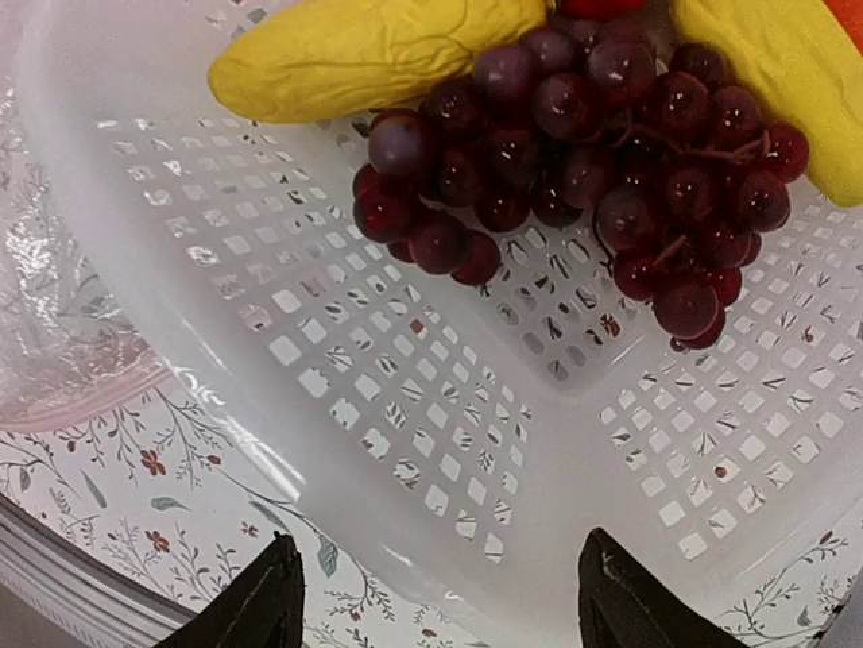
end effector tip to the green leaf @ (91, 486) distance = 278mm
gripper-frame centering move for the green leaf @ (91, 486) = left by 231mm and down by 113mm
